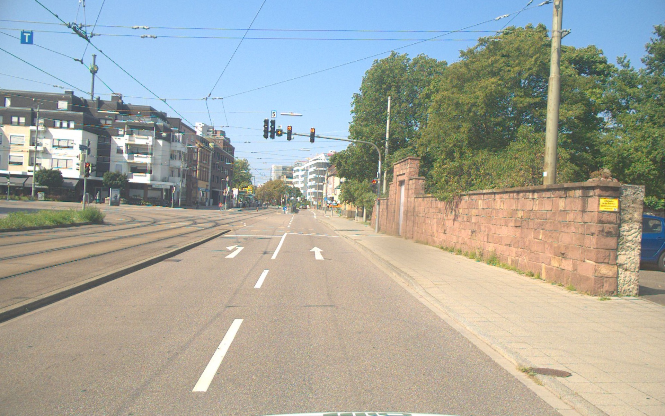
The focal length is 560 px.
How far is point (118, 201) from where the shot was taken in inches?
3089

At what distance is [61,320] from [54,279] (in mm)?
3259

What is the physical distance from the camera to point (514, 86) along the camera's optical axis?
33.9 m

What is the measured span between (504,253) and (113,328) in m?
10.4

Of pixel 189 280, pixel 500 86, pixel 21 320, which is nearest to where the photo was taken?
pixel 21 320

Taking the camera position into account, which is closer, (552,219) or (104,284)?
(104,284)

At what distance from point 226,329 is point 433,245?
15.5 m

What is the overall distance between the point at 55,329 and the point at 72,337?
41cm

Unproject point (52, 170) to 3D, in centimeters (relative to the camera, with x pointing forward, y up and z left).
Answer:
(7692, 452, 3927)

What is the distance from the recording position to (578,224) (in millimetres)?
10716

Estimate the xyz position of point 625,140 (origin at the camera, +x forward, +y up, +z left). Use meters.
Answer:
(31.75, 3.44, -16.32)

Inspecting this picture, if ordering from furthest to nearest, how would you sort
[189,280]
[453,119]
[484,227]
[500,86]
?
1. [453,119]
2. [500,86]
3. [484,227]
4. [189,280]

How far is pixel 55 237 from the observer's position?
19.6 m

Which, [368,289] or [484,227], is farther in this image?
[484,227]

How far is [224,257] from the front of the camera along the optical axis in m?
16.3

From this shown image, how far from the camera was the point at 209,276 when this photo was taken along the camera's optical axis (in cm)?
1211

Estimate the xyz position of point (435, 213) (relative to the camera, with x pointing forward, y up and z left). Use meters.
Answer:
(22.20, -0.34, -3.86)

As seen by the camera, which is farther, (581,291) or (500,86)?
(500,86)

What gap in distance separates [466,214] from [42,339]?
13.9m

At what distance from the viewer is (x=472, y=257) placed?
16.6 metres

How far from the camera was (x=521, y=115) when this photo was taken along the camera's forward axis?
1348 inches

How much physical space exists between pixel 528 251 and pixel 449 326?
6.46 meters

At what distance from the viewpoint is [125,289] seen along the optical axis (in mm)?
10082
